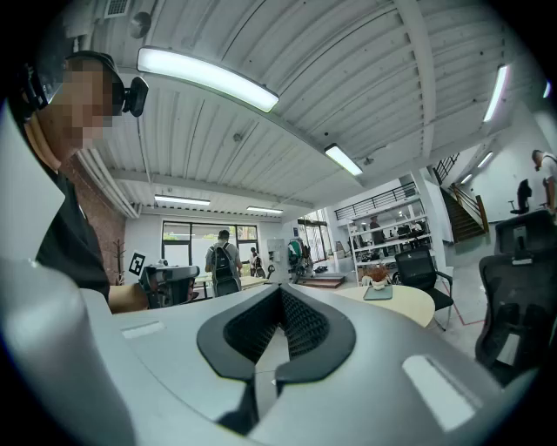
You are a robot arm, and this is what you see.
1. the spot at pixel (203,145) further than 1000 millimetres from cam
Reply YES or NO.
YES
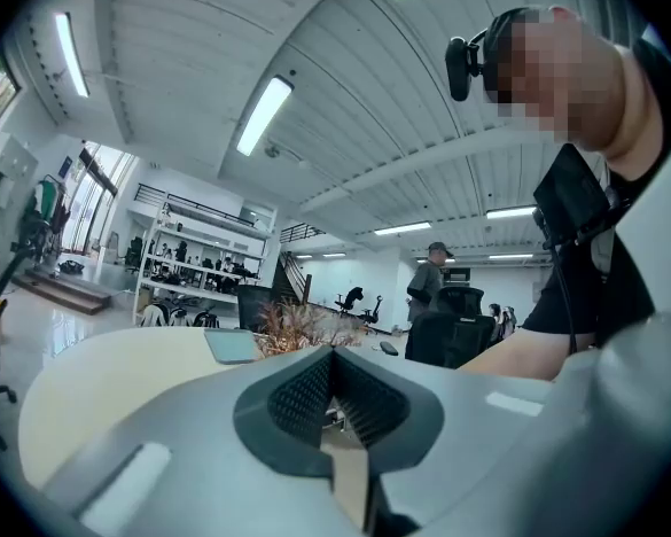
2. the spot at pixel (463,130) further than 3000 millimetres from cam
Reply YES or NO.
NO
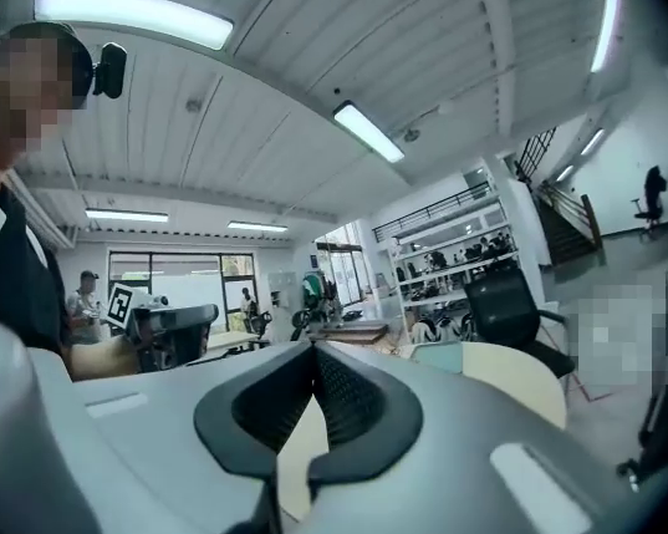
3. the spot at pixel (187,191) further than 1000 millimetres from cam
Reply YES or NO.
YES
